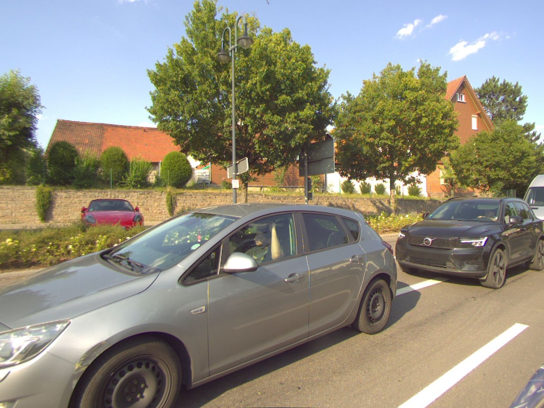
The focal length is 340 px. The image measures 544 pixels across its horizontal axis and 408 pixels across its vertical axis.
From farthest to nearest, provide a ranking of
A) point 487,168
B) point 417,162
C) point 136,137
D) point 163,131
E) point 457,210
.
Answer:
point 136,137 → point 487,168 → point 417,162 → point 163,131 → point 457,210

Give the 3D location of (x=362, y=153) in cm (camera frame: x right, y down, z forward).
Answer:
(510, -275, 1886)

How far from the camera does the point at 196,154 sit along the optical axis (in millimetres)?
13610

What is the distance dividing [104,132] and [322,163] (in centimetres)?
3400

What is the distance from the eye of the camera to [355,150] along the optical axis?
17.3m

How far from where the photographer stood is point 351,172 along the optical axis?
62.7 feet

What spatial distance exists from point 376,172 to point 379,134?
3.75 m

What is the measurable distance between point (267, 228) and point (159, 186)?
2096cm

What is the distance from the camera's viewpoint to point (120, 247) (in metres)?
3.48

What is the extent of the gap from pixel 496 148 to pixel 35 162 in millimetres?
28869

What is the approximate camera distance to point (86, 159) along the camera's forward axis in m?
21.0

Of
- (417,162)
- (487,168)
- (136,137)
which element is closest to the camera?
(417,162)

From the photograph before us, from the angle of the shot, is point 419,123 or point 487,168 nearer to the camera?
point 419,123

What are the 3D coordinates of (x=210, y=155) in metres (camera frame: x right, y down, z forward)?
(-2.55, -1.94, 14.11)

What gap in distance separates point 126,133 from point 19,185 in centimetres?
2268

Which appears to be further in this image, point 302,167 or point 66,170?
point 66,170

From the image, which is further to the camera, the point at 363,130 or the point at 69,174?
the point at 69,174

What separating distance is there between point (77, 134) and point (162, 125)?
101 feet

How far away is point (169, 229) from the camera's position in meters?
3.64

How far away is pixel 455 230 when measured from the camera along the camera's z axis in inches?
233

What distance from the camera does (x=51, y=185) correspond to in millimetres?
20391

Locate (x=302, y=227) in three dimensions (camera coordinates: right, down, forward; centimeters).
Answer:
(30, 22, 331)

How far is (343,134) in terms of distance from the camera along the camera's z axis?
1827 cm
